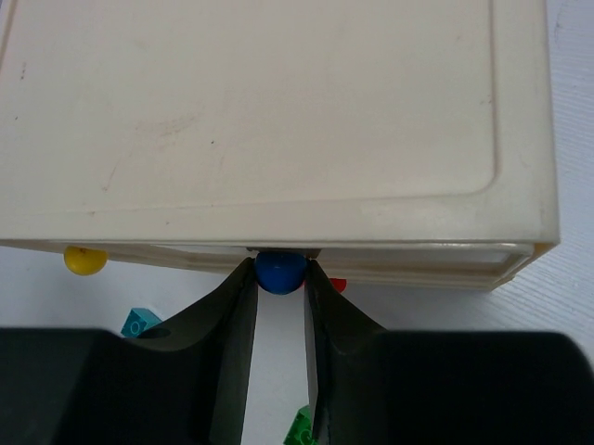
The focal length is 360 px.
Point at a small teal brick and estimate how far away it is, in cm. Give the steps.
Location: (141, 319)
Opposite edges: (121, 330), (152, 312)
Size in pixels = sqrt((152 - 121)**2 + (330 - 312)**2) = 36 px
True size ~ 3.8 cm
Distance from the camera = focal length * true size / size in pixels = 360 * 3.8 / 36 = 38.0 cm
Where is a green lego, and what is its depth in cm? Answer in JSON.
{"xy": [300, 430], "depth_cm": 29.7}
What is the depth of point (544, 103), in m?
0.08
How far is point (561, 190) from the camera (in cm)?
26.9
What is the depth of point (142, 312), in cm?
40.5
